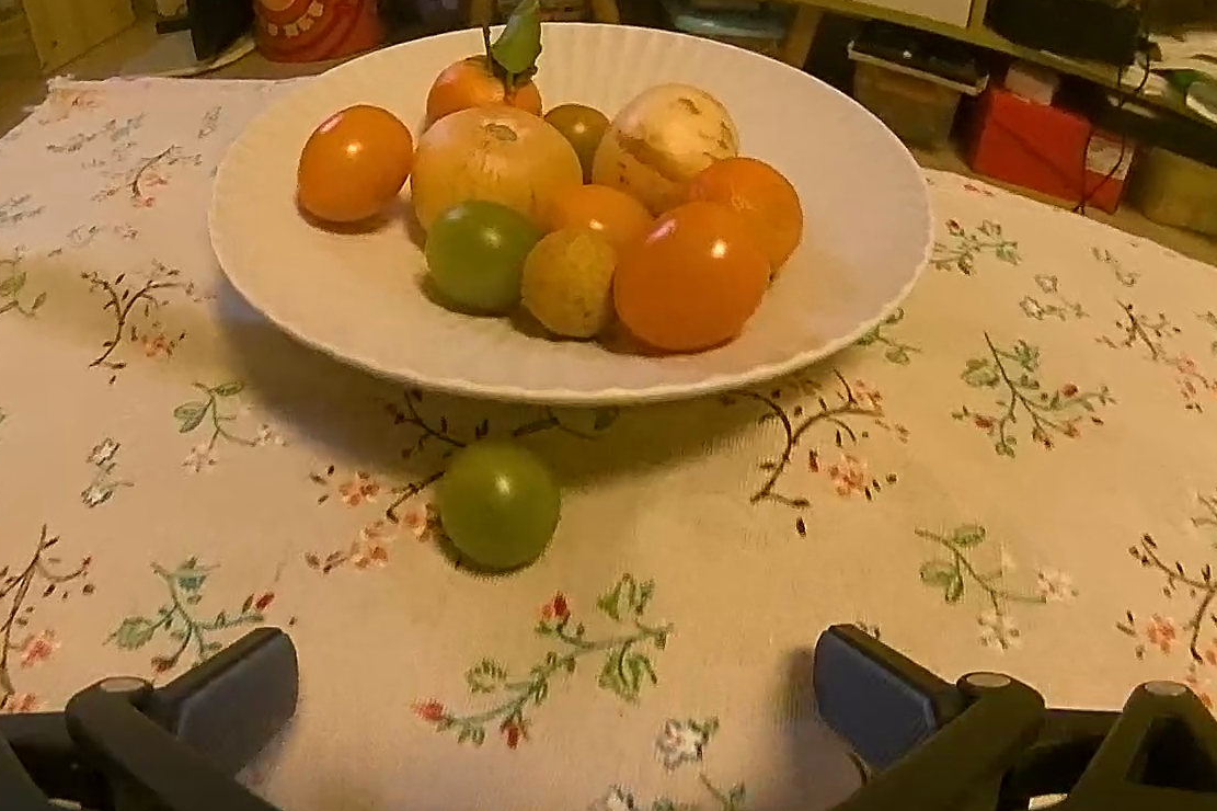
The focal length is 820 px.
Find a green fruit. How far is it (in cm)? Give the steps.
Pixel: (500, 504)
Endpoints: (469, 446), (528, 565)
Size in the image = √((528 − 469)² + (565 − 446)²) = 133 px
Actual size ≈ 2.8 cm
Depth = focal length × actual size ÷ size in the image = 820 × 2.8 ÷ 133 = 17.3 cm
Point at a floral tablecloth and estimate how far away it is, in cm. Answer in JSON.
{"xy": [1056, 535], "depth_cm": 17.4}
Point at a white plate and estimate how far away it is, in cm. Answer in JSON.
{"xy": [870, 216], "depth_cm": 21.6}
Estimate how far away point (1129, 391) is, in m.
0.206
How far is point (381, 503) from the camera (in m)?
0.194
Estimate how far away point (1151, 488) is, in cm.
18.2
